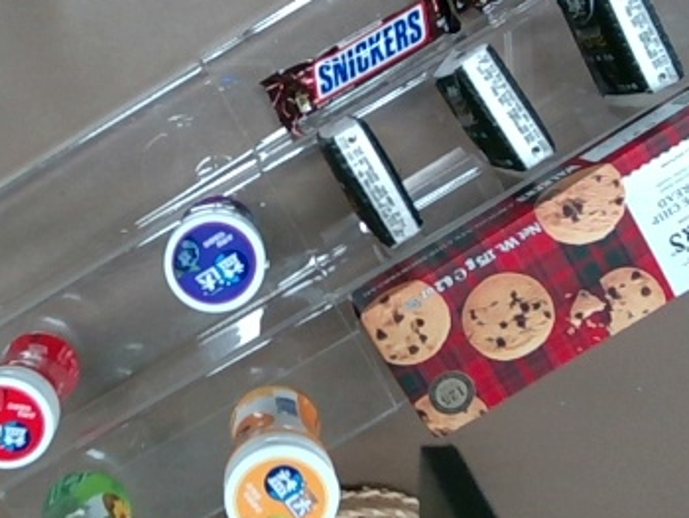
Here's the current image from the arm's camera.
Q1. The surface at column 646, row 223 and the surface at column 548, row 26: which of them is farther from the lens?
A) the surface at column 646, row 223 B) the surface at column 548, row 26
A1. B) the surface at column 548, row 26

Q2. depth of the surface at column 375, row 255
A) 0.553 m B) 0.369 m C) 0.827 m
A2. A) 0.553 m

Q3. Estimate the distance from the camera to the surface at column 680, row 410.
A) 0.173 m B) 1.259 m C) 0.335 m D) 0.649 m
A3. D) 0.649 m

